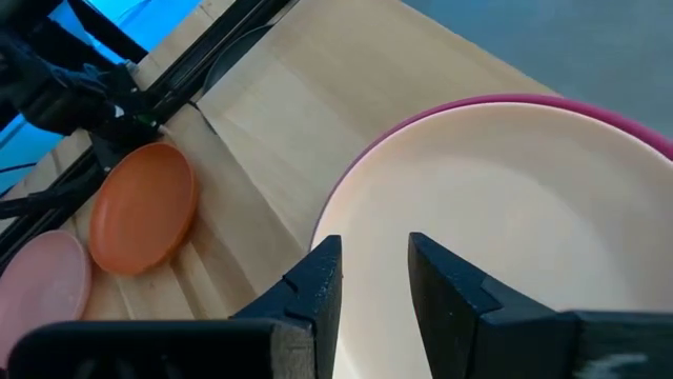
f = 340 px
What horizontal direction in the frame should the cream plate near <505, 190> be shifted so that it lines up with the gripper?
left
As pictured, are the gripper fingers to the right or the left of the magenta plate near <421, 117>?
left
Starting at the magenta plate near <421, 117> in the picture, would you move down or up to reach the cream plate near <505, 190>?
down
